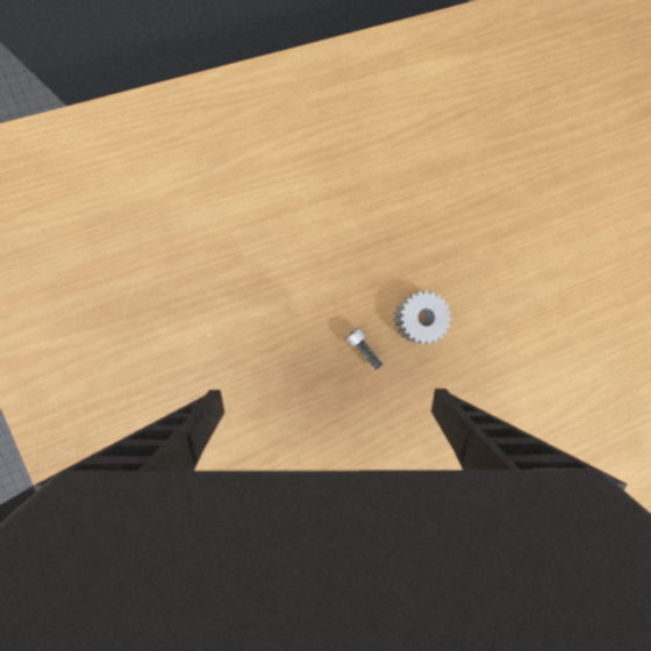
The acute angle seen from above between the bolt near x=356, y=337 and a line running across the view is 51°.
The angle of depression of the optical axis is 84°.
